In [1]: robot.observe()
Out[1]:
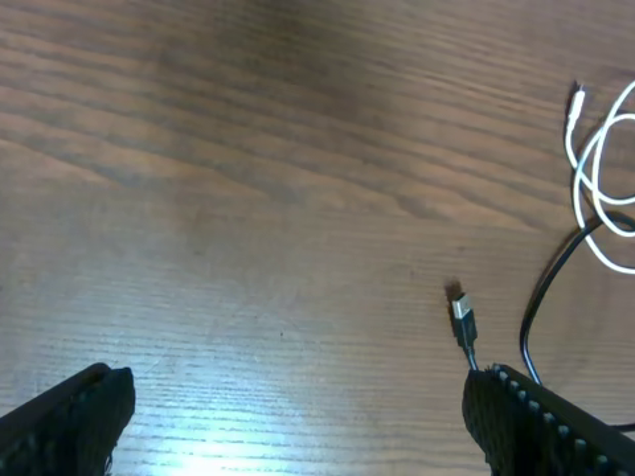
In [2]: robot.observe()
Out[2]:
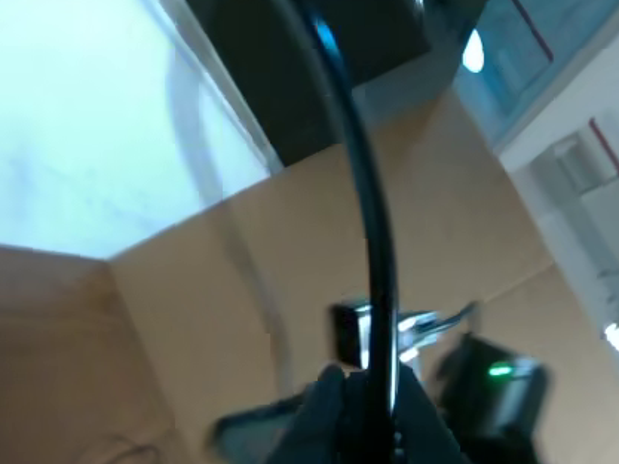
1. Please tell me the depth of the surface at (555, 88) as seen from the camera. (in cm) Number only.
169.2
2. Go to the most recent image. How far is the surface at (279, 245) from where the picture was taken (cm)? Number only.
94.8
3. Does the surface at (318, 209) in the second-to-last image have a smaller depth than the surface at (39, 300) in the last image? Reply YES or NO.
YES
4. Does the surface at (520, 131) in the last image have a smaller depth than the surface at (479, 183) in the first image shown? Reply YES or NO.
NO
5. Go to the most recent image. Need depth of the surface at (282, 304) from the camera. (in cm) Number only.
93.0
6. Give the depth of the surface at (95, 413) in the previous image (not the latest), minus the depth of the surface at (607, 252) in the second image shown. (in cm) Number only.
-253.2
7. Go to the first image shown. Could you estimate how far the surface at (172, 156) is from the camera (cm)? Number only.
23.6
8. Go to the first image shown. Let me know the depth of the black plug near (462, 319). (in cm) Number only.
27.8
